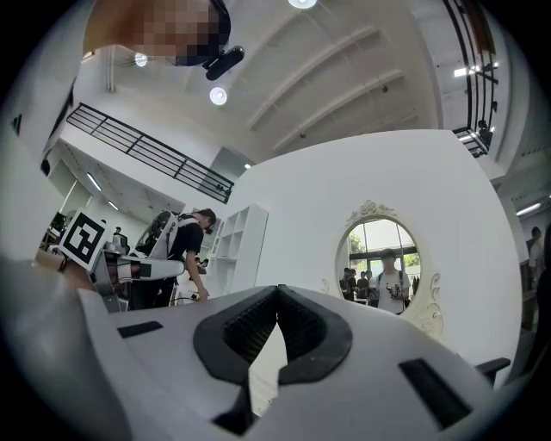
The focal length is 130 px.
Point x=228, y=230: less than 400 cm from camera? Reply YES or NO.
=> YES
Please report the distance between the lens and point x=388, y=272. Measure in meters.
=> Somewhere near 0.52 m.
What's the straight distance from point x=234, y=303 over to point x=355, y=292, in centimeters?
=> Around 76 cm, point to point.
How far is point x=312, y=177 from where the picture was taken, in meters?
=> Roughly 1.24 m from the viewpoint.
